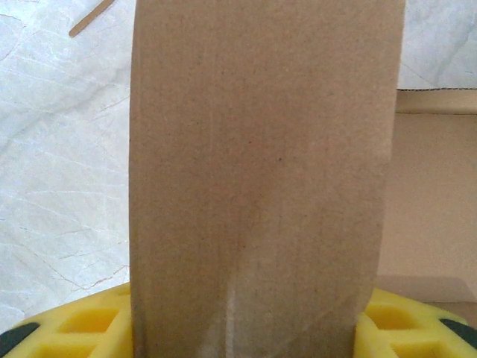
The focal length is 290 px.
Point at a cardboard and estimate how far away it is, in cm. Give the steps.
Location: (262, 100)
Edge pixels: (130, 178), (384, 178)
Size in the image = 384 − 130 = 254 px
Physical size ≈ 5.0 cm
Distance = focal length × physical size / size in the image = 290 × 5.0 / 254 = 5.7 cm
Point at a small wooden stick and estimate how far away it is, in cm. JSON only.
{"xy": [82, 25], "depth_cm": 19.4}
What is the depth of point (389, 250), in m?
0.215
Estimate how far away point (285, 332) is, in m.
0.060
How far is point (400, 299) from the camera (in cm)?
7.2
